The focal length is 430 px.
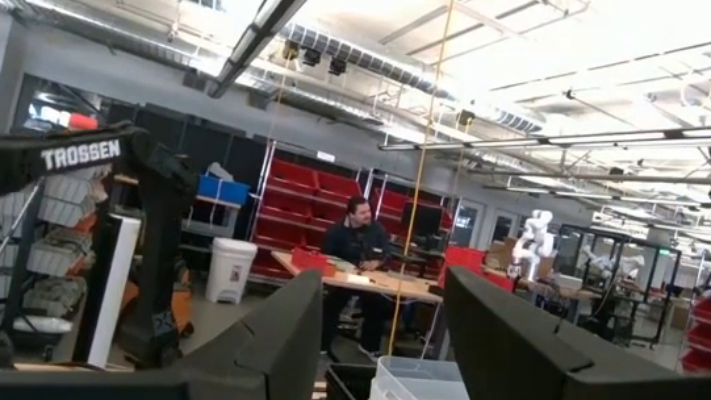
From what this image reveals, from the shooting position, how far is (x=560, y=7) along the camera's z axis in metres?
2.97

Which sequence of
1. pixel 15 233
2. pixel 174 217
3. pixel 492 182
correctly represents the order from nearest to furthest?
1. pixel 174 217
2. pixel 15 233
3. pixel 492 182

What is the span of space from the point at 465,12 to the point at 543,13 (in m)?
0.55

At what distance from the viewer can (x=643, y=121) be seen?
13.744 ft

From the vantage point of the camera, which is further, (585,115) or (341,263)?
(585,115)

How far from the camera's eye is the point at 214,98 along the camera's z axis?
484.8cm

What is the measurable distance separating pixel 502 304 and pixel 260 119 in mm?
5063

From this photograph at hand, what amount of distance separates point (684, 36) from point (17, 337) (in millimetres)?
4555

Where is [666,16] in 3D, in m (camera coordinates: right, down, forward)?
(2.021, -1.191, 2.836)

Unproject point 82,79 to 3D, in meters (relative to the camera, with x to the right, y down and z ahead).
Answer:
(-2.928, -1.286, 4.432)

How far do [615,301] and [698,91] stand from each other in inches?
95.23

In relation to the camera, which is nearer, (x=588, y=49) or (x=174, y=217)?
(x=174, y=217)

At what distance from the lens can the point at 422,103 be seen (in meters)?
4.77

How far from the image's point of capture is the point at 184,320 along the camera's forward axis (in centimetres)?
290.5

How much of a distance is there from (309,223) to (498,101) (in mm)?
2329

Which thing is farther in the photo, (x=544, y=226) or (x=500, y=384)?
(x=544, y=226)

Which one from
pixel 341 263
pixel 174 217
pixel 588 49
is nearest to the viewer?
pixel 174 217

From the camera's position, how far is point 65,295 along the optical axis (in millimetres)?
2480

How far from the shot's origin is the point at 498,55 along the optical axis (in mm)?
3808

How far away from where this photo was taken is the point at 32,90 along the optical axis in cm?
426.3

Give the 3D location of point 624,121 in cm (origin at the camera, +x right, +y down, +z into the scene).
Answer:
(270.6, -78.5, 435.6)

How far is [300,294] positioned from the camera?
0.280ft

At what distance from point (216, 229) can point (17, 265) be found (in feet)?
6.09
